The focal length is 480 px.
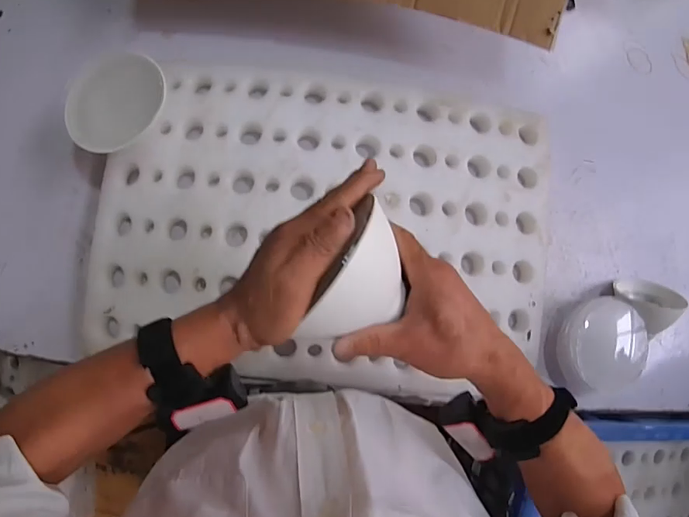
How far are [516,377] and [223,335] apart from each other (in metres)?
0.20

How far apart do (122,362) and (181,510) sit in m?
0.10

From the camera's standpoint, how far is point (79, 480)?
1026mm

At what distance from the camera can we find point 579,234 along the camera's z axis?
616 millimetres

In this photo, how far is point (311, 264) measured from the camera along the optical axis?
27.7 centimetres

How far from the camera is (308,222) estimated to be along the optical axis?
0.975ft

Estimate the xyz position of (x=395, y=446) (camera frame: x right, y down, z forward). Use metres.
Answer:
(0.038, 0.135, 0.325)

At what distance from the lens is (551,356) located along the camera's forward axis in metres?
0.59

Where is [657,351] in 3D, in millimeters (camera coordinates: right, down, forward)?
(484, 127, 610)

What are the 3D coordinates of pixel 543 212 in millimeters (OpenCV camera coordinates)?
(255, -64, 577)

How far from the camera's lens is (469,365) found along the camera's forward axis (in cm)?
30.8

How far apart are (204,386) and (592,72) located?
708 millimetres

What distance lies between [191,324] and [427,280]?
0.16m

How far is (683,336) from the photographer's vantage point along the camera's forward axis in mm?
621

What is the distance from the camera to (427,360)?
31.3 centimetres

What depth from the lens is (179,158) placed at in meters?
0.53
